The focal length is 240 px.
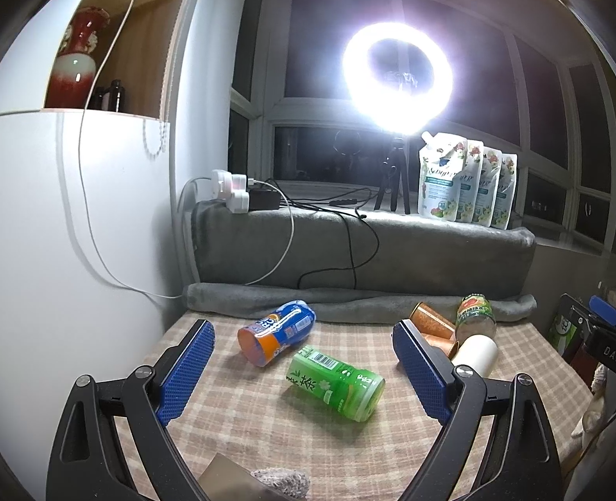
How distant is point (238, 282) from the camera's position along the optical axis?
1.607 feet

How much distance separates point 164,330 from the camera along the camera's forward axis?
0.432 m

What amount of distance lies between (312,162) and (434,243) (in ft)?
2.866

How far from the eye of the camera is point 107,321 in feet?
0.883

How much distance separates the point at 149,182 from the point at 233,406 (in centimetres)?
40.2

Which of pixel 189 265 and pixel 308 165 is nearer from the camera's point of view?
pixel 189 265

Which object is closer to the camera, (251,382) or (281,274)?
(251,382)

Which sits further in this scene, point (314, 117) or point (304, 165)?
point (304, 165)

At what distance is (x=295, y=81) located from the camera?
987 millimetres

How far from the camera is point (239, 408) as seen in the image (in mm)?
249

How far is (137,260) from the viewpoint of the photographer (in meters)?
0.355

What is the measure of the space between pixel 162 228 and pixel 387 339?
1.607 feet

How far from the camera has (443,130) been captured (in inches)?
39.12

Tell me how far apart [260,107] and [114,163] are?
0.918 metres

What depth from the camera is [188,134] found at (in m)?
0.460

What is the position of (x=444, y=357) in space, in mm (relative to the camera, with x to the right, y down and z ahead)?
(53, 41, 76)

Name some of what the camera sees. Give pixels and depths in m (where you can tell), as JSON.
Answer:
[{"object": "blue-orange cup", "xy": [277, 332], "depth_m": 0.330}, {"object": "white cabinet", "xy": [74, 249]}, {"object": "green cup", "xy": [335, 384], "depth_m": 0.246}]

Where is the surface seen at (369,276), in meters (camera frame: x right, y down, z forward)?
(0.121, 0.050, 0.461)
